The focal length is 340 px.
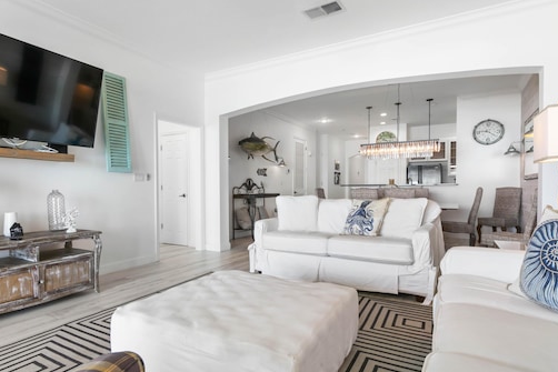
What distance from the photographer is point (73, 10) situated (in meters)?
3.28

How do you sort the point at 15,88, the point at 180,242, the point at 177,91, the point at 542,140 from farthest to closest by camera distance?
the point at 180,242
the point at 177,91
the point at 15,88
the point at 542,140

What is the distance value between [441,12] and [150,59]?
3399 mm

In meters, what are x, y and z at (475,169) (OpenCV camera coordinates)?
(3.57, -0.29, 6.65)

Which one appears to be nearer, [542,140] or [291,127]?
[542,140]

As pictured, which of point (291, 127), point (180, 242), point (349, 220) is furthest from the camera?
point (291, 127)

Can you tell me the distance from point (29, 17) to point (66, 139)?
1.17 m

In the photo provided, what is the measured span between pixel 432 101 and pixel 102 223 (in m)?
6.46

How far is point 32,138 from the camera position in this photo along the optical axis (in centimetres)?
292

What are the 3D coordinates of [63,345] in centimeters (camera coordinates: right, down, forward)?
(-136, 101, 201)

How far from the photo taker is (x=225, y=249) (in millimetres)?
5366

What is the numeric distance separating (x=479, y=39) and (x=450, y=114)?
17.2 feet

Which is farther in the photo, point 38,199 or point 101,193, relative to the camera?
point 101,193

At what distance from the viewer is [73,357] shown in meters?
1.88

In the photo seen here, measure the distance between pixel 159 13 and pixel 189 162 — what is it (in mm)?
2495

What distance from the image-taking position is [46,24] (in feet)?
10.6

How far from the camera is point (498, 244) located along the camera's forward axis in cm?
329

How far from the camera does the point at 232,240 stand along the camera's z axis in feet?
21.2

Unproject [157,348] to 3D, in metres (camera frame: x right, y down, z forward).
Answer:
(-0.56, 0.75, 1.51)

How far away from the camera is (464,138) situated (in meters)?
6.76

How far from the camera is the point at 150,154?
4398mm

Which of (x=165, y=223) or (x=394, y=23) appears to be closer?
(x=394, y=23)

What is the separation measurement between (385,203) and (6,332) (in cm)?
346
